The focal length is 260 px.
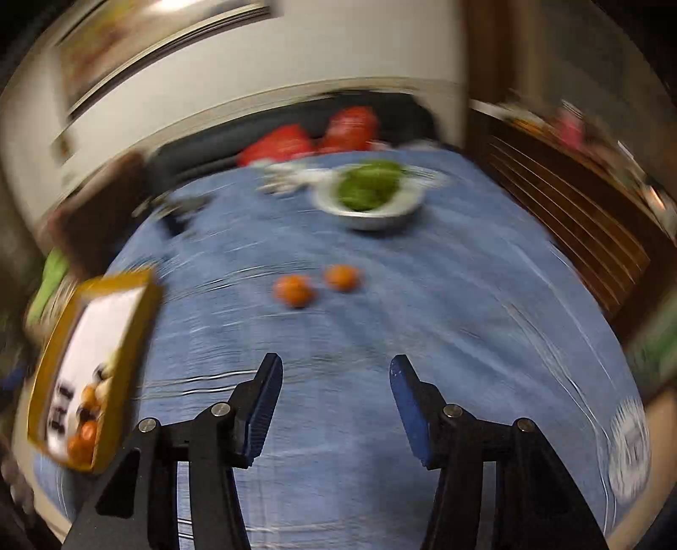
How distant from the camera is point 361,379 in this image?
229 mm

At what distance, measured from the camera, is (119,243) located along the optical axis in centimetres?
103.1

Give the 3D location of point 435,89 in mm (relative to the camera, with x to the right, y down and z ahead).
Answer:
(678, -1371, 1259)

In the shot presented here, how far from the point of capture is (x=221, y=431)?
0.065m

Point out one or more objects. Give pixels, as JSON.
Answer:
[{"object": "tray", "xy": [47, 360]}]

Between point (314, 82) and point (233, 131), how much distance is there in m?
0.604

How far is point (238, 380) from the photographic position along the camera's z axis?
0.241m

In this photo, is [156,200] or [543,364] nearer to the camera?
[543,364]

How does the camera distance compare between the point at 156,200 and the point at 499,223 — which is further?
the point at 156,200

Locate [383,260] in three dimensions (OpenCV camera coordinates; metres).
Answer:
(0.065, -0.042, 0.337)

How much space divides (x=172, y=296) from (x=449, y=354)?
15.01 inches

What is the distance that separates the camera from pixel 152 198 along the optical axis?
1324 mm

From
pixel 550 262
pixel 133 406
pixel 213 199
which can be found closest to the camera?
pixel 133 406

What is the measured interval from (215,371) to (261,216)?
0.996ft

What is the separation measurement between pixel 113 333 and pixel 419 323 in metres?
0.442

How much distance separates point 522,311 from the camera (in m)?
0.243

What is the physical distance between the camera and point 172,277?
373mm

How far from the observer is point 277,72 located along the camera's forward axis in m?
1.164
